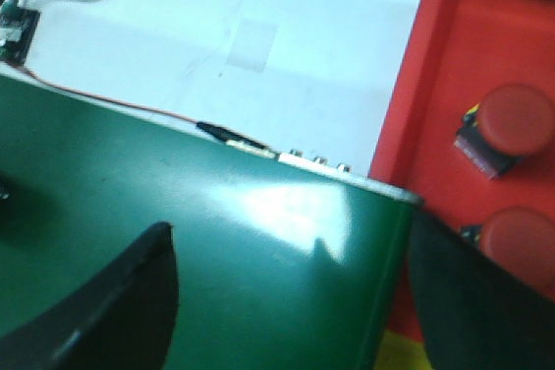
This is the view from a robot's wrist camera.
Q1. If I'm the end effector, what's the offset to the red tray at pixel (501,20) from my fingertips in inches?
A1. right: 5.6, up: 0.8, forward: 9.5

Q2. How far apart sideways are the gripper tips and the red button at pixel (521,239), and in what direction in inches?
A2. right: 4.2

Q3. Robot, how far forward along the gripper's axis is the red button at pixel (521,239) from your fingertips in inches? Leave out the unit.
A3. 3.8

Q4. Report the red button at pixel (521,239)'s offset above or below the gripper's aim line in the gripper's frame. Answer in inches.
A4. down: 2.4

